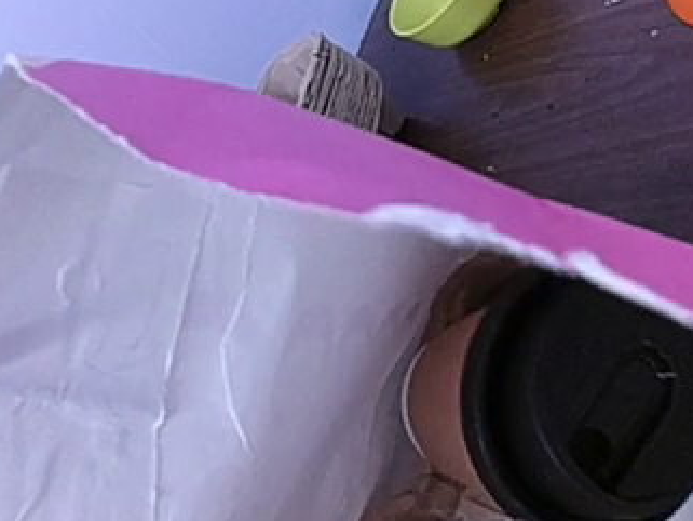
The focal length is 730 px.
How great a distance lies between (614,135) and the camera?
0.395m

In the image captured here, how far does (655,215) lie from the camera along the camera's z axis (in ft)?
1.148

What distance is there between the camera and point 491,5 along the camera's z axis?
1.750 ft

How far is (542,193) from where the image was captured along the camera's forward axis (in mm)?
431

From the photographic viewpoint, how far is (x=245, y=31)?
0.766 m

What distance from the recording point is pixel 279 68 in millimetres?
598

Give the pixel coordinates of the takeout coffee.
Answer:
[594, 403]
